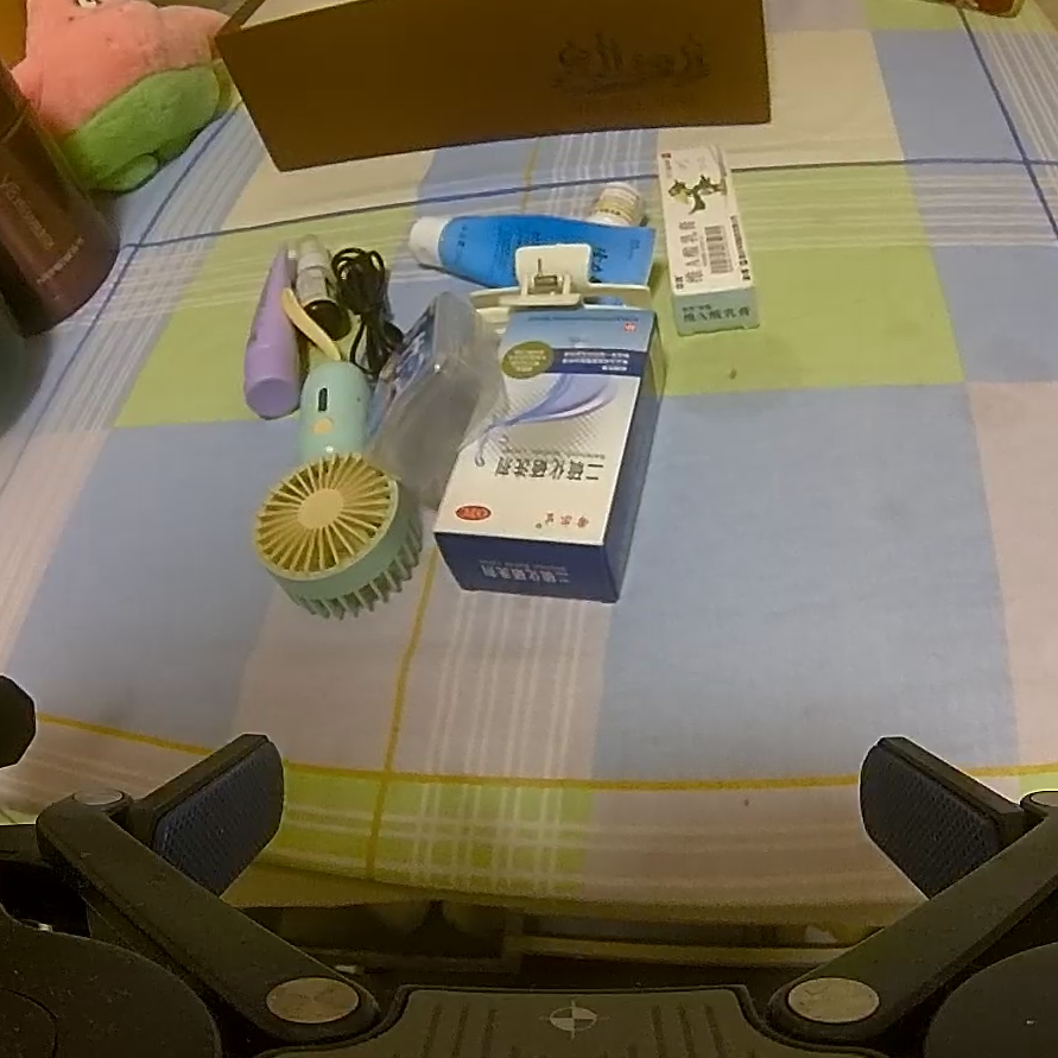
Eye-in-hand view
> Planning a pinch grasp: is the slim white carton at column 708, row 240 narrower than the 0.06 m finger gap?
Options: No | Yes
Yes
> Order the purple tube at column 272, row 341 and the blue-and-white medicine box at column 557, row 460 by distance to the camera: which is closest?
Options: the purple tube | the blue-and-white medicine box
the blue-and-white medicine box
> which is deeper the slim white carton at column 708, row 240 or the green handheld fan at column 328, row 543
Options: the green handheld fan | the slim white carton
the slim white carton
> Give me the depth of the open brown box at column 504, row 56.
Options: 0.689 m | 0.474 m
0.474 m
